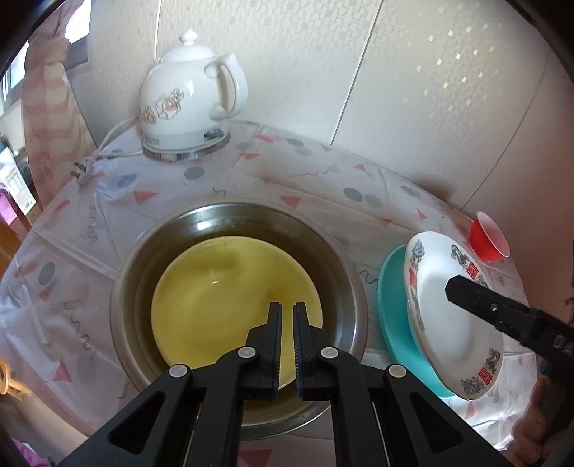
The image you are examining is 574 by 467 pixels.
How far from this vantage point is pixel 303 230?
18.0 cm

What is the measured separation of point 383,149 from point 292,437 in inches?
18.73

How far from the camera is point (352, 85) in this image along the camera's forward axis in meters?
0.295

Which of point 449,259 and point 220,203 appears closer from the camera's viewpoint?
point 220,203

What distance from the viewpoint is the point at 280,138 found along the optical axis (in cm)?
36.4

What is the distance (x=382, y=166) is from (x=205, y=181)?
35.5 cm

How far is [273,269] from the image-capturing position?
0.173 m

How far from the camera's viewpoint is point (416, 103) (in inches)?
11.32

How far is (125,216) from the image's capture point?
0.673 ft

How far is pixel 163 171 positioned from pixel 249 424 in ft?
0.996

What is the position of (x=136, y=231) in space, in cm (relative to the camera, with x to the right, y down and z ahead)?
(-15.9, -2.1, 19.7)

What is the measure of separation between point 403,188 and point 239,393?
42.1 cm

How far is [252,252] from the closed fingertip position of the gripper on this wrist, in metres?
0.058

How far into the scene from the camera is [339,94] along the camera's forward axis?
0.314 m

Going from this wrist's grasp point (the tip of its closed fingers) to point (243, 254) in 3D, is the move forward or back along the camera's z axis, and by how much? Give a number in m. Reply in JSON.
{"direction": "forward", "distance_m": 0.040}

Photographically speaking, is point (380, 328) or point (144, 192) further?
point (144, 192)

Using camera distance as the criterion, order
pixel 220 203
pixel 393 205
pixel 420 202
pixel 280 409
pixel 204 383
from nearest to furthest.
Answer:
pixel 204 383 < pixel 280 409 < pixel 220 203 < pixel 393 205 < pixel 420 202

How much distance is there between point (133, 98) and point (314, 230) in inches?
20.50

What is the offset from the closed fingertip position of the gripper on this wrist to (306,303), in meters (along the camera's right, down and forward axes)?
(0.016, 0.004, 0.030)

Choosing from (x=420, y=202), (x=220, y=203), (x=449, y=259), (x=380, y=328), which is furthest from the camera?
(x=420, y=202)

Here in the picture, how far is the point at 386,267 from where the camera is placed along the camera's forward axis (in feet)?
0.740

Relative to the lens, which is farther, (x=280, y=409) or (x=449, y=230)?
(x=449, y=230)

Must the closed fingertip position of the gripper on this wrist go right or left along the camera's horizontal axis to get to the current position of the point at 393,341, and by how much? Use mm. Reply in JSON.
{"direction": "right", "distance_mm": 101}

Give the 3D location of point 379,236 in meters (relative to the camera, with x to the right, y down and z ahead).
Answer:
(0.121, -0.018, 0.268)

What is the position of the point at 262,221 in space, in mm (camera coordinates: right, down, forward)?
(-19, -25, 184)

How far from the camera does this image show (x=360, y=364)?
70 mm

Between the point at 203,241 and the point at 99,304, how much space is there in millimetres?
124
